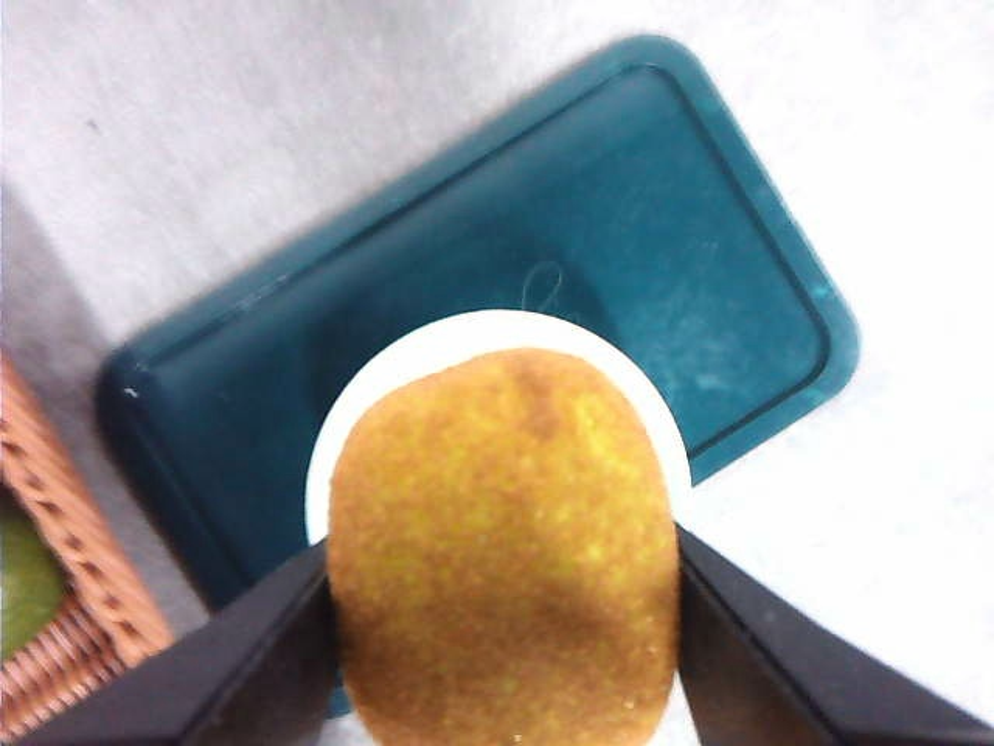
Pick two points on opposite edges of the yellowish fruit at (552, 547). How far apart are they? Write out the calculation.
Physical size ≈ 5.2 cm
Edge pixels: (326, 547), (676, 547)
Size in the image = 676 - 326 = 350 px
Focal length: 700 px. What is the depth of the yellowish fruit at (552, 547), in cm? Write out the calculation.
Depth = focal length × physical size / size in the image = 700 × 5.2 / 350 = 10.4 cm
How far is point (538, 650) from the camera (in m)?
0.10
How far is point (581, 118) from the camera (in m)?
0.29
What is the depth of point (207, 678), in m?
0.08
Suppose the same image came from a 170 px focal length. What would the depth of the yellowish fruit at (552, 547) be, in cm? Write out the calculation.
Depth = focal length × physical size / size in the image = 170 × 5.2 / 350 = 2.5 cm
